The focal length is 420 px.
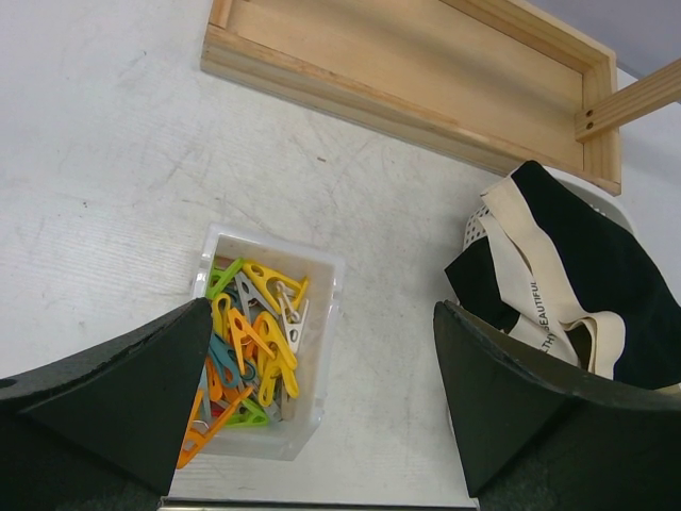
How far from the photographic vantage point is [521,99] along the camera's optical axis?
1.956ft

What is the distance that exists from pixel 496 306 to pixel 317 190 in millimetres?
216

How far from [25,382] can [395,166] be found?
46.0cm

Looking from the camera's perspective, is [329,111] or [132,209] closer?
[132,209]

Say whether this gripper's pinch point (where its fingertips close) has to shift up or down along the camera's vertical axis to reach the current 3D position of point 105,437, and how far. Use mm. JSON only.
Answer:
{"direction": "down", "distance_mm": 18}

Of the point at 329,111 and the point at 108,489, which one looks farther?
the point at 329,111

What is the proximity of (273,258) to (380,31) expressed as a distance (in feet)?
1.107

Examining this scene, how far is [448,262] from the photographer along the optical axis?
19.85 inches

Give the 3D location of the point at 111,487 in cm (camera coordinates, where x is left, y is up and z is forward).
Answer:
(4.6, -4.6, 8.4)

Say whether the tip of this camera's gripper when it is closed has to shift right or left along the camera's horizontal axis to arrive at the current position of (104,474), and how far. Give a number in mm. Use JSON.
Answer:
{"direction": "left", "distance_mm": 41}

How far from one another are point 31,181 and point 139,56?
0.509ft

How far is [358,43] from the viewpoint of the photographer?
498mm

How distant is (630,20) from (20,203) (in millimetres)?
885

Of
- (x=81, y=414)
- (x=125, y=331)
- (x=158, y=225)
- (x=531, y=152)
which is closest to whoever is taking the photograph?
(x=81, y=414)

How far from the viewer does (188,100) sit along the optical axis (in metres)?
0.412

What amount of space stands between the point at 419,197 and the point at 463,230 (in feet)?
0.235

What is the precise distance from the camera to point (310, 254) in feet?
1.156

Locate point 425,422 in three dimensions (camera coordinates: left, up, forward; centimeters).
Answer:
(-9.5, -17.7, 45.7)

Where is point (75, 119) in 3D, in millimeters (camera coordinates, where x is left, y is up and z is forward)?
(234, 125, 368)

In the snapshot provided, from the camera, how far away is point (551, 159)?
53.1 centimetres

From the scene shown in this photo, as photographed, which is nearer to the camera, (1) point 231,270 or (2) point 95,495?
(2) point 95,495

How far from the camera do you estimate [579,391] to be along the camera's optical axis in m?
0.071

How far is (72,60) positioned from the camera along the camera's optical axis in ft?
1.232

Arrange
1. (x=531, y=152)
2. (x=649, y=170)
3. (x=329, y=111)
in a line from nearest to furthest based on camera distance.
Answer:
1. (x=329, y=111)
2. (x=531, y=152)
3. (x=649, y=170)

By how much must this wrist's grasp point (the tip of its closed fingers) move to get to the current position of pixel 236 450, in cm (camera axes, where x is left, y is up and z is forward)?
(7.8, -13.9, 19.2)

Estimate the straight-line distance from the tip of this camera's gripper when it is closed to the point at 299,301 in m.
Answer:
0.257

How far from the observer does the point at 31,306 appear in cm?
33.4
